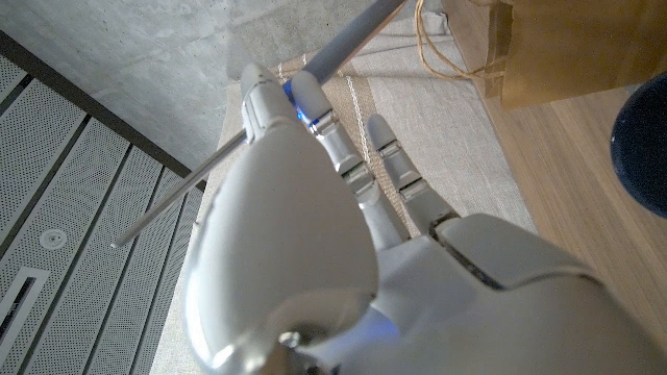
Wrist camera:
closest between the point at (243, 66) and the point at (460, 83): The point at (460, 83)
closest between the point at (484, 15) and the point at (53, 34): The point at (484, 15)
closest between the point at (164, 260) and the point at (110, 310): The point at (110, 310)
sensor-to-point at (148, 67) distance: 98.6 cm
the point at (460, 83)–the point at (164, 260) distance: 158.2 cm
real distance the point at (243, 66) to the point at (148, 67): 40.3 cm
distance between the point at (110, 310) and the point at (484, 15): 166.0 cm
